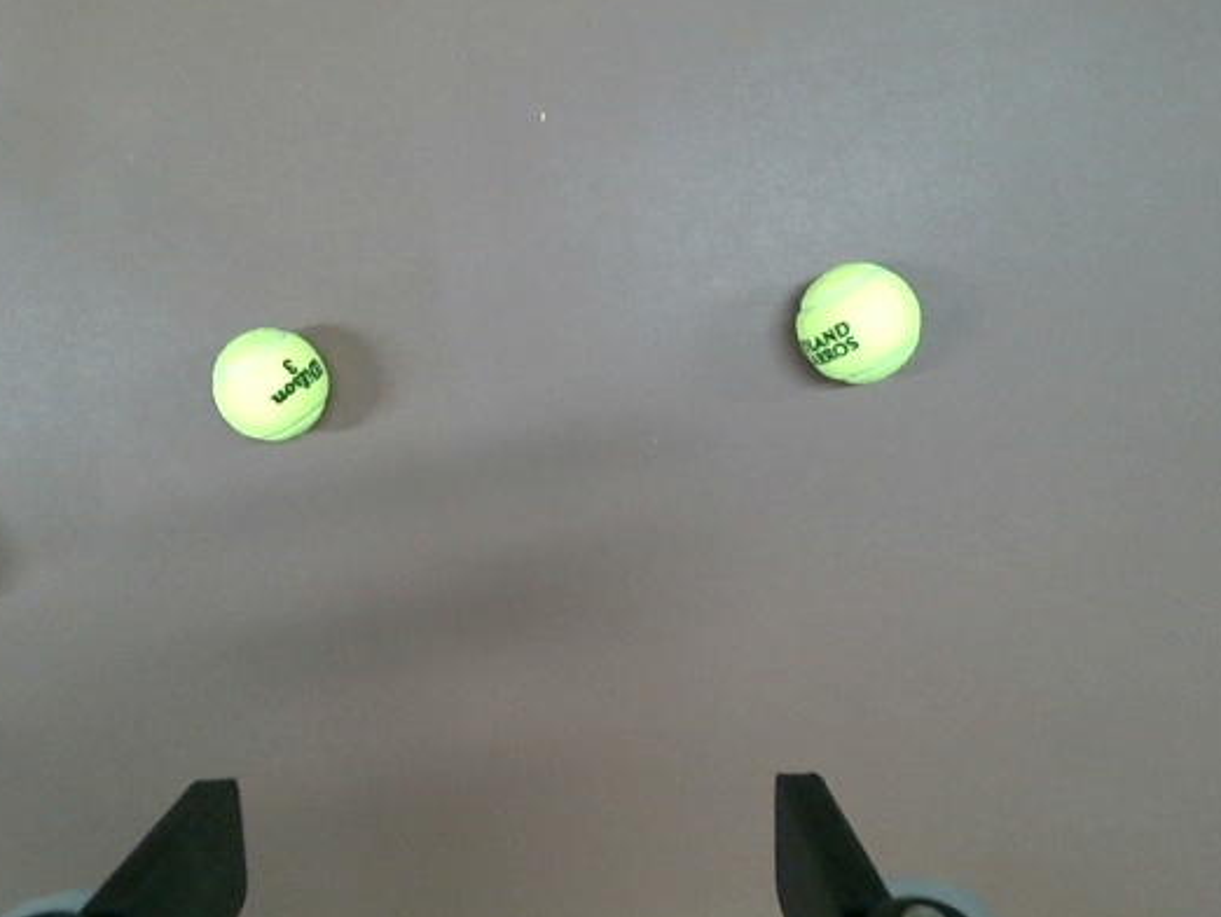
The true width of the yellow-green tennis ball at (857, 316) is 65 millimetres.
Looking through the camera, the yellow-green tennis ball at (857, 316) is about 493 millimetres away.
